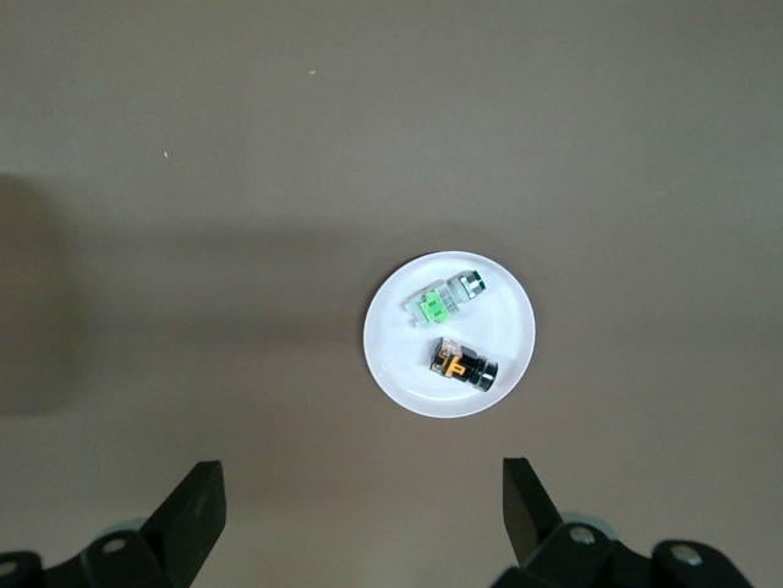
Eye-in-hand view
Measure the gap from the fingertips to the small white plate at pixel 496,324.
373 millimeters
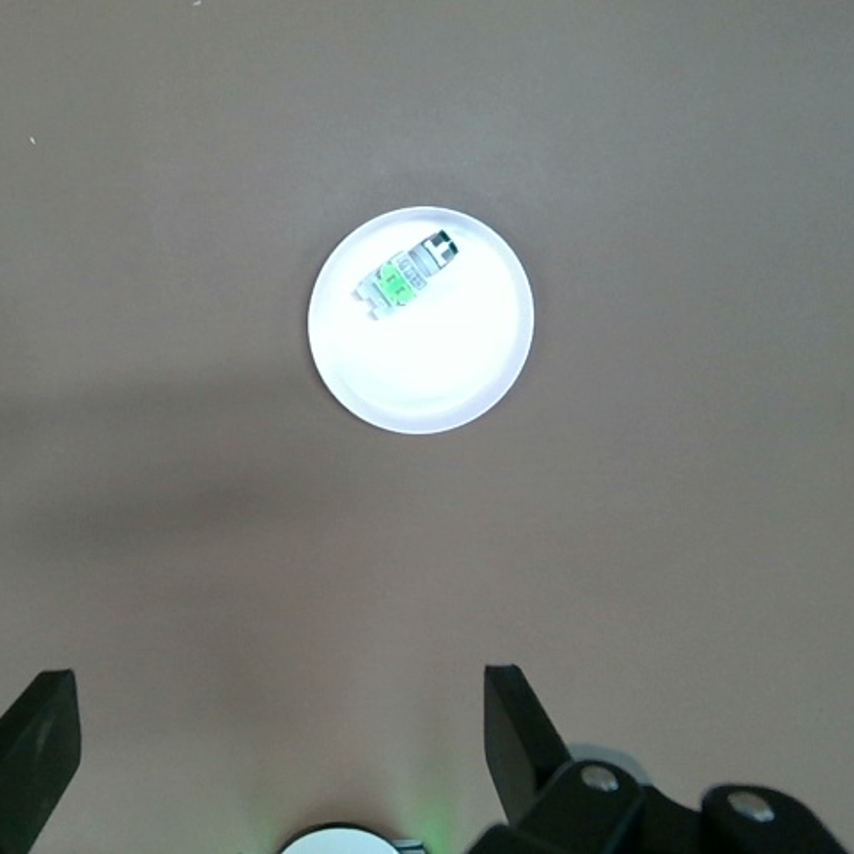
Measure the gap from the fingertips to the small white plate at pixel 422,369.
443 millimeters
